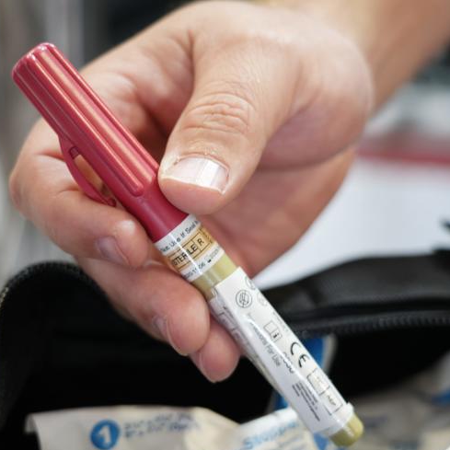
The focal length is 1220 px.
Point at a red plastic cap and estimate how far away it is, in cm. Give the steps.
Location: (96, 139)
Edge pixels: (28, 54), (169, 229)
Size in the image = √((169 - 28)² + (229 - 54)²) = 225 px
Physical size ≈ 5.9 cm
Distance from the camera = focal length · physical size / size in the image = 1220 · 5.9 / 225 = 32.0 cm
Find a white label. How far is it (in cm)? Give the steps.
Location: (279, 353)
Edge pixels: (222, 282), (340, 429)
Size in the image = √((340 - 222)² + (429 - 282)²) = 189 px
Physical size ≈ 5.1 cm
Distance from the camera = focal length · physical size / size in the image = 1220 · 5.1 / 189 = 32.9 cm
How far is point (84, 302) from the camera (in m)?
0.380
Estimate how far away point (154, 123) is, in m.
0.401
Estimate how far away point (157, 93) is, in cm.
38.9
